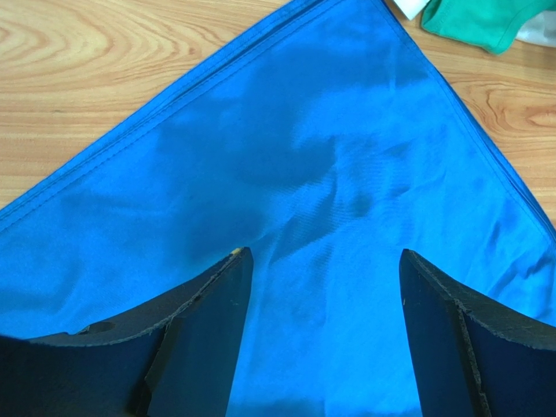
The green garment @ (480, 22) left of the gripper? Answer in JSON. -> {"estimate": false}
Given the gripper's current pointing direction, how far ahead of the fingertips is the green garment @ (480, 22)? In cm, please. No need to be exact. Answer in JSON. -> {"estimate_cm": 21}
